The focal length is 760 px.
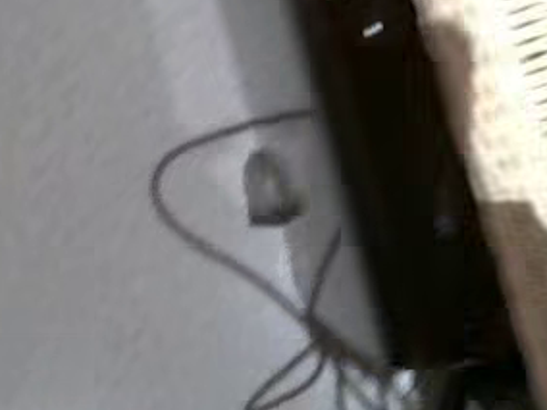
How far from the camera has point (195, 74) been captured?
63.8cm

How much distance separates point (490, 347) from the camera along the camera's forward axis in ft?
0.821

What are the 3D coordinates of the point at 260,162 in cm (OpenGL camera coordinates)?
(-1.1, 3.5, -63.6)

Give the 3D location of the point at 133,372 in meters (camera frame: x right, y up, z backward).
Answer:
(-0.123, -0.147, -0.652)

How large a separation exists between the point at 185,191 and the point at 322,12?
38.3 cm

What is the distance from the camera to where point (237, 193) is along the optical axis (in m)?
0.638

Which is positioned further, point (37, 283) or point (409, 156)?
point (37, 283)

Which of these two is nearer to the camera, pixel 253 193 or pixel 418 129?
pixel 418 129

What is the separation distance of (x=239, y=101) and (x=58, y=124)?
0.161 m

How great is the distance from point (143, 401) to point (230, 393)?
0.254 feet

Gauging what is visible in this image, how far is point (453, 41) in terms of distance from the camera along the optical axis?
0.704 ft

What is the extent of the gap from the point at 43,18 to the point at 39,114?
8.4 cm

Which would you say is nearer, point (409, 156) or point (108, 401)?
point (409, 156)

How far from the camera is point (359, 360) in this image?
63.5 cm

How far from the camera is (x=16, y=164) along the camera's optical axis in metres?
0.658

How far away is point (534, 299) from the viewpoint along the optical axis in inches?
8.53

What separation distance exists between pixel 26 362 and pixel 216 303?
18.5 cm

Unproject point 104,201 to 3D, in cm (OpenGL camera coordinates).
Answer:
(-14.7, 0.3, -65.0)

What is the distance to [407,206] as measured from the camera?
26.3cm

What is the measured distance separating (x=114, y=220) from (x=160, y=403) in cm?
16.5

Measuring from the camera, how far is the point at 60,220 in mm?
655
